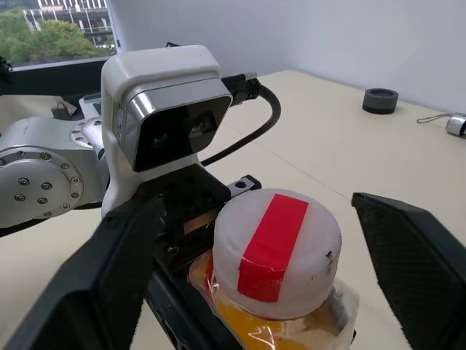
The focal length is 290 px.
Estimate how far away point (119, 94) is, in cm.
10.6
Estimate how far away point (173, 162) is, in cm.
15.4
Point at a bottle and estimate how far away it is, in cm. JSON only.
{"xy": [266, 277], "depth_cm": 8.1}
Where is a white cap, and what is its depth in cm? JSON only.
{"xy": [250, 281], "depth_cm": 8.4}
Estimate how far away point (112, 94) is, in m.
0.108
